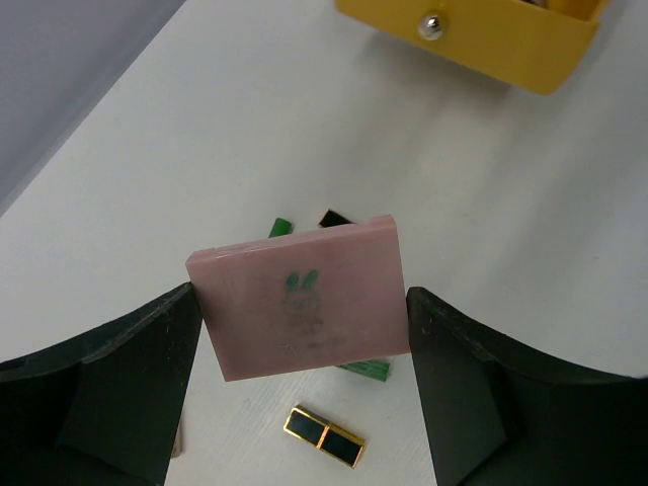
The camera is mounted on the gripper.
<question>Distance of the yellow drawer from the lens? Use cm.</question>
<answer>29.9</answer>
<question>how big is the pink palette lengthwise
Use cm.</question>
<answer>7.1</answer>
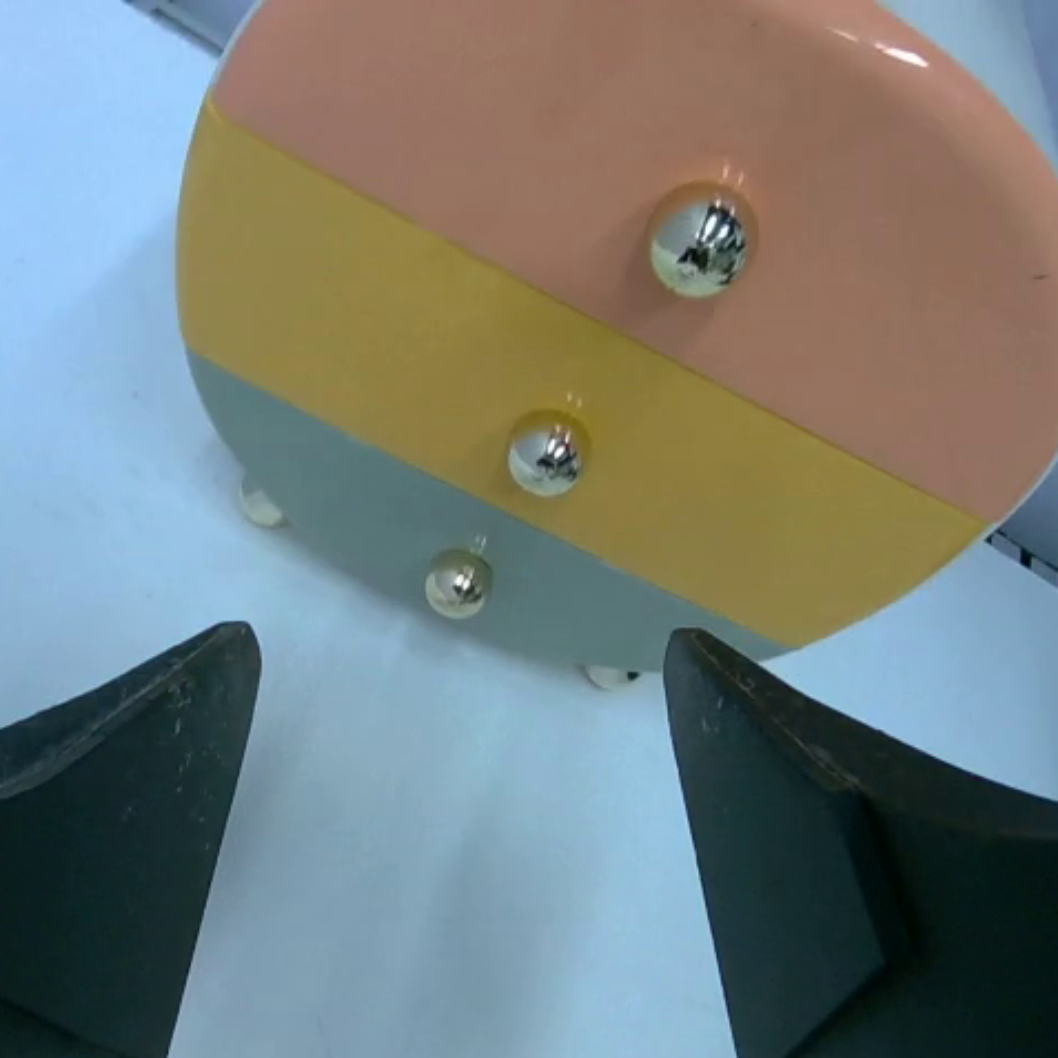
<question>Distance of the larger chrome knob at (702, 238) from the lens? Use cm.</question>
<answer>17.5</answer>
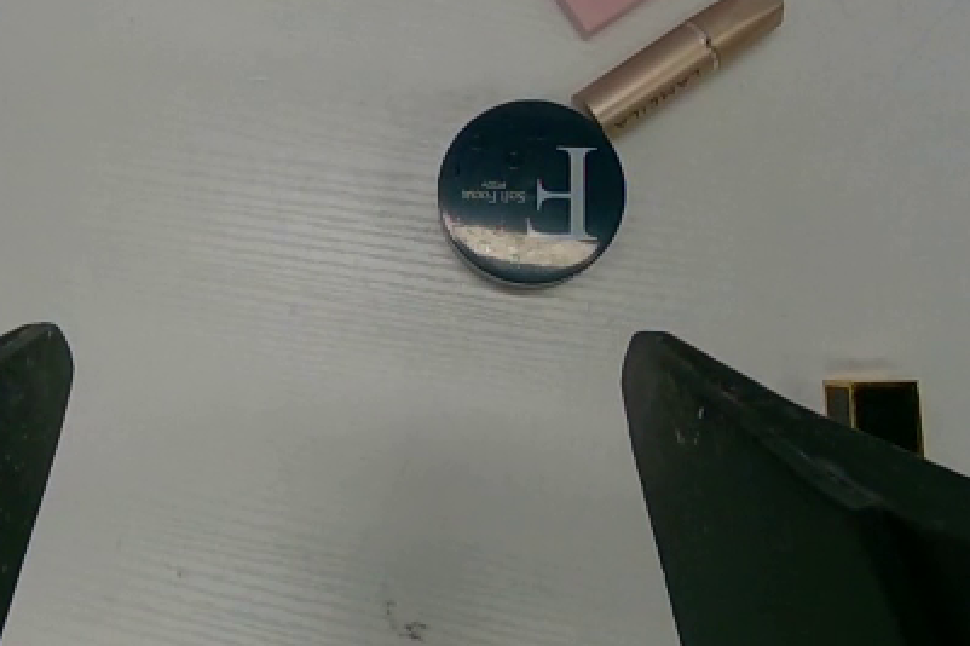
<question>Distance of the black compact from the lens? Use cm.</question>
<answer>31.8</answer>
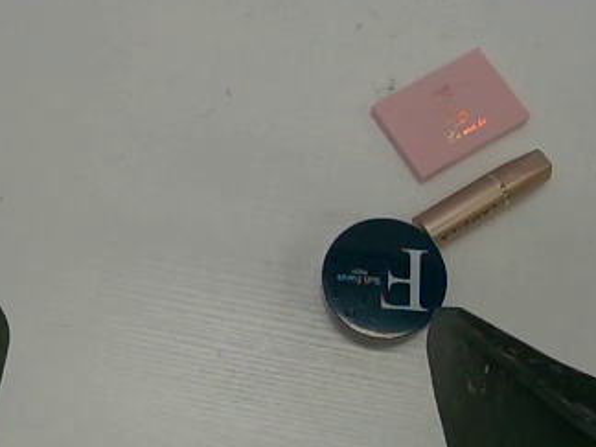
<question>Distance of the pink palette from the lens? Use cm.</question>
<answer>40.6</answer>
